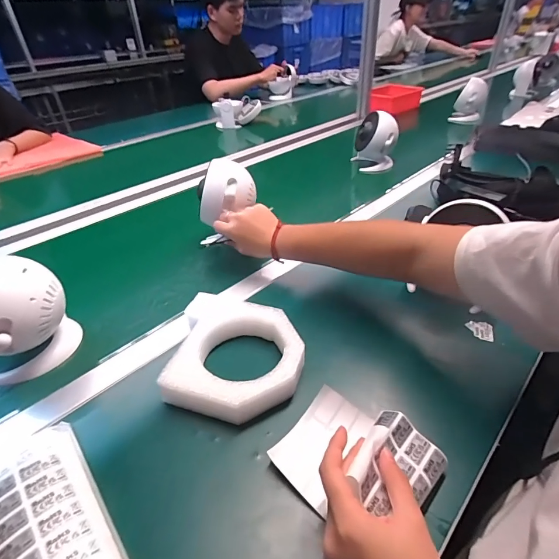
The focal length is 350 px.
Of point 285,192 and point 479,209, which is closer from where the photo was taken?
point 479,209

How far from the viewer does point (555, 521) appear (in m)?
0.242

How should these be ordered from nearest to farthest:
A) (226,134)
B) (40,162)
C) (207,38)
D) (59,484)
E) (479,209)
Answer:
(59,484), (479,209), (40,162), (226,134), (207,38)

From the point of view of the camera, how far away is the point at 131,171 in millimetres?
1260

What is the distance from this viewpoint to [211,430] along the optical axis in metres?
0.368

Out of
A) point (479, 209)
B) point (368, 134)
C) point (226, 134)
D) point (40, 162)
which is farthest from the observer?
point (226, 134)

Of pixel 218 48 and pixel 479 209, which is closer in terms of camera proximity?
pixel 479 209

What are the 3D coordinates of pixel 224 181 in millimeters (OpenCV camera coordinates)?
(-88, -156, 562)

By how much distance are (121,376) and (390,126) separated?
827 millimetres

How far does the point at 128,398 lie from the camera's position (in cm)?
40.9

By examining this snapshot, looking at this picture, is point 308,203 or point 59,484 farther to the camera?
point 308,203

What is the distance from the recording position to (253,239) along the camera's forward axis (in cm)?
53.3

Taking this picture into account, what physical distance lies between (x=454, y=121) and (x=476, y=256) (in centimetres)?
123.1

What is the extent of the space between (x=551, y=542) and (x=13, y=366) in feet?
1.809

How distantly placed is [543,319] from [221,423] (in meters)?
0.311

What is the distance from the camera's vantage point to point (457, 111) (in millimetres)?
1310

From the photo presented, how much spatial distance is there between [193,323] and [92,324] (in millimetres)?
363

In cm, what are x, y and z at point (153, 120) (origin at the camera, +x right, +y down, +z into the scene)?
(-62.0, -78.2, 173.5)

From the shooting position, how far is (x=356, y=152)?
3.177ft

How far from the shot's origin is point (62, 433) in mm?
352

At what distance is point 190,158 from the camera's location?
4.511ft

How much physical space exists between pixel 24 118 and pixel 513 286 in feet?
5.415

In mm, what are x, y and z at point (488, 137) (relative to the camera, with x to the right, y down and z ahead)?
(594, -403, 1001)
